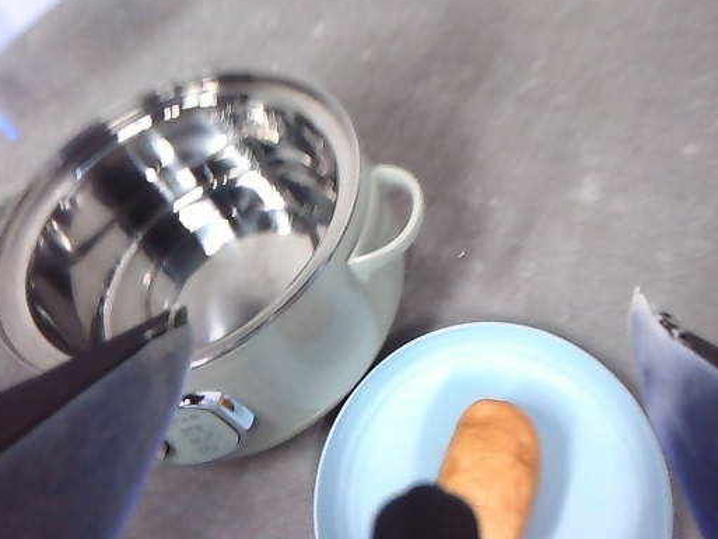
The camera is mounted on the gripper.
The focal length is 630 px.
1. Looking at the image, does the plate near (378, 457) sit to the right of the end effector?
No.
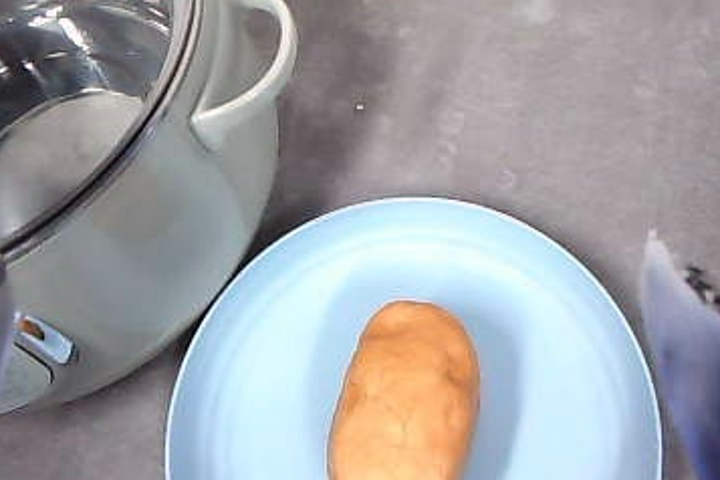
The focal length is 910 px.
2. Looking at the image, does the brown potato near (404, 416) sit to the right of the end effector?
Yes.
